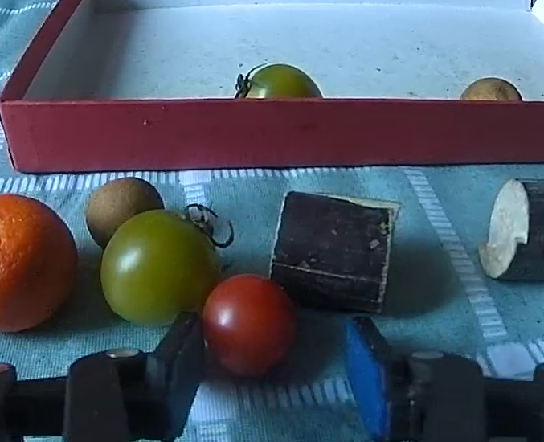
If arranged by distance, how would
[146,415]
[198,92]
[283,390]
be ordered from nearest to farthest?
[146,415]
[283,390]
[198,92]

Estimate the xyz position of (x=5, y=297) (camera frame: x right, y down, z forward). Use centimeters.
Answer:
(-7.4, 2.2, 15.5)

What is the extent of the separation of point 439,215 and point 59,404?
0.535ft

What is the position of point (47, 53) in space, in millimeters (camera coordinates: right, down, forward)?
(-110, -80, 270)

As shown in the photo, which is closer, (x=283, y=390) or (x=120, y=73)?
(x=283, y=390)

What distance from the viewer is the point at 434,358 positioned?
0.101 m

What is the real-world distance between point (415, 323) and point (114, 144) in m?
0.128

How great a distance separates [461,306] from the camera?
0.606 ft

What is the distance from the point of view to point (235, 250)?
204 mm

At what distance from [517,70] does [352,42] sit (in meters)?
0.098

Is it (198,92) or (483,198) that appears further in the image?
(198,92)

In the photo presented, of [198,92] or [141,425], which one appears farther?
[198,92]

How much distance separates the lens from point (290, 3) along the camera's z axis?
37.0 centimetres

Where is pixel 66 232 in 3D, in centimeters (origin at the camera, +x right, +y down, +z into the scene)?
(-6.2, 0.4, 17.3)

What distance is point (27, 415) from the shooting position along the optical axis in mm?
91

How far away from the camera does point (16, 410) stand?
0.293 ft

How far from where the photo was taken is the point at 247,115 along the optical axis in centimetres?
21.7

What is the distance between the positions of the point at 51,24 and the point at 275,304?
20.9 cm

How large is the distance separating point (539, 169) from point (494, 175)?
2.4 cm

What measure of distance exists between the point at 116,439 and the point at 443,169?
19.8 centimetres

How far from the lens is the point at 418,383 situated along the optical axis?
0.096 m

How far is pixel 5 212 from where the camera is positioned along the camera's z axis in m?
0.166

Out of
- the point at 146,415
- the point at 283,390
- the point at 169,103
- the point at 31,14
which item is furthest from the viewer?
the point at 31,14
